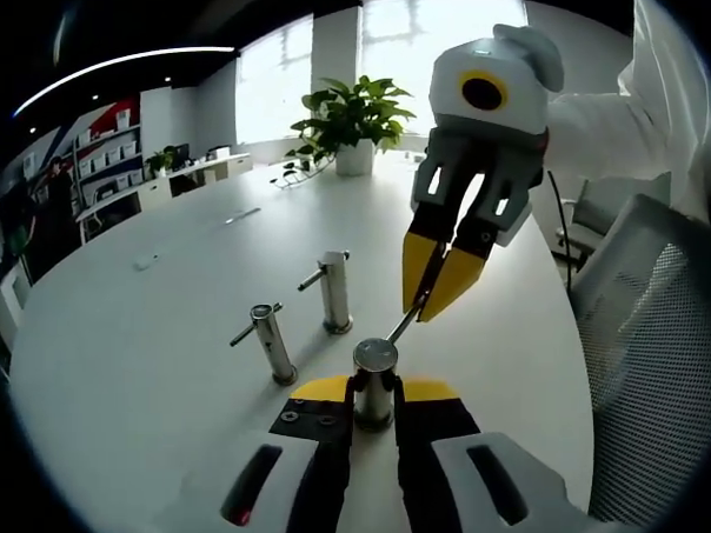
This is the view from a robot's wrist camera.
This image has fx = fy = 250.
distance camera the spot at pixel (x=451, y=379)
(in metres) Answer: approx. 0.156 metres
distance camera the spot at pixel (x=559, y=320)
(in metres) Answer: approx. 0.193 metres
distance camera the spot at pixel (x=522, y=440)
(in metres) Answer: approx. 0.103 metres
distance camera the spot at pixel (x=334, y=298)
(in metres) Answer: approx. 0.185 metres
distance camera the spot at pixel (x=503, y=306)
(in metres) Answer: approx. 0.221 metres
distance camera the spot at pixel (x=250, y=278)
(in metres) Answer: approx. 0.277 metres
